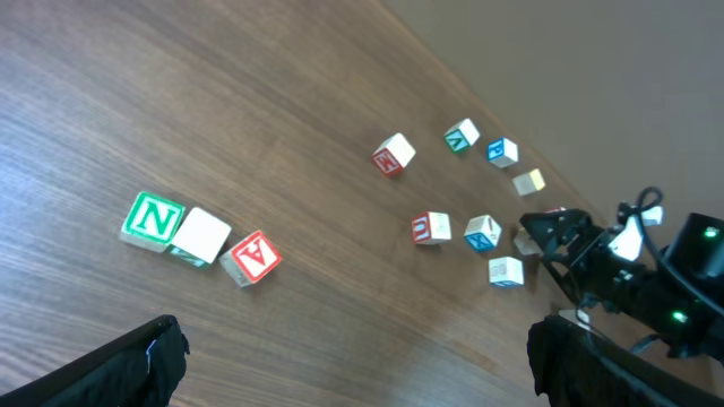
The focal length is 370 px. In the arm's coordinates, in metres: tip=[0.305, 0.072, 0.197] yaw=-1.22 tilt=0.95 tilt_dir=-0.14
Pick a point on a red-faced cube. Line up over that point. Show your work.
Red-faced cube: at (252, 258)
Where the gripper would land: (195, 334)
Offset right in the picture: about 0.027 m
Offset up in the picture: about 0.054 m
Picture right, in the arm's axes = (cos(yaw), sin(yaw)) = (cos(-1.22), sin(-1.22)) = (0.344, -0.939)
Picture up, in the arm's axes = (-sin(yaw), cos(yaw)) = (0.939, 0.344)
Move = offset right * picture right + offset up * picture up = 0.027 * (0.344, -0.939) + 0.054 * (0.939, 0.344) = (0.060, -0.007) m
New position = tip + move = (0.305, 0.072) + (0.060, -0.007) = (0.365, 0.065) m
Distance to move = sqrt(0.060^2 + (-0.007)^2) = 0.060 m
Lined up before moving (within 0.02 m)? 0.060 >= 0.02, so no
